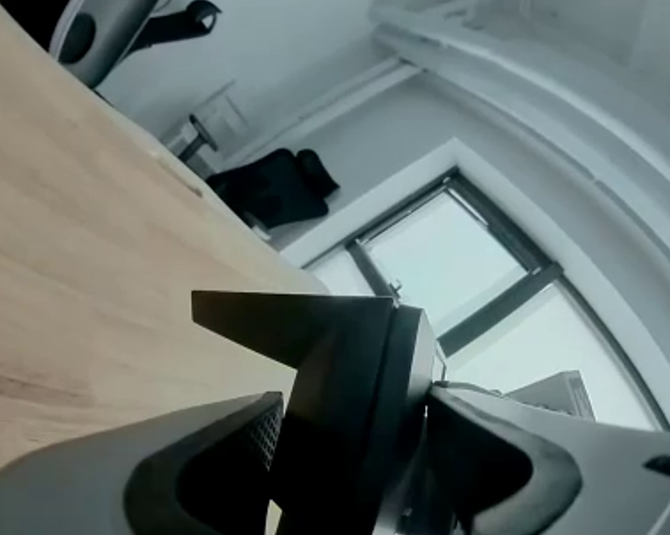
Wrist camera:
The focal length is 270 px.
between the spot at pixel <401, 240> and the spot at pixel <555, 333> which is further from camera
Reply in plain English.
=> I'd go with the spot at pixel <401, 240>.
am i right that the spot at pixel <364, 240> is further from camera than the spot at pixel <571, 160>
Answer yes or no.
=> yes
Can you tell if the spot at pixel <208, 107> is closer to the camera than the spot at pixel <546, 124>? Answer yes or no.
=> no
Is the spot at pixel <548, 162> at less than 60 cm from the camera? Answer yes or no.
=> no
How far is the spot at pixel <548, 162> to the spot at pixel <364, 240> in centimetres? Reply in plain English.
=> About 120.8 cm apart.
